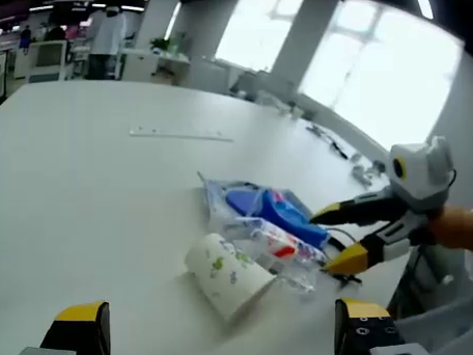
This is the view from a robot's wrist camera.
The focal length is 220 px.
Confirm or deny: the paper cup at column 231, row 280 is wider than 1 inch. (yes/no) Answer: Yes.
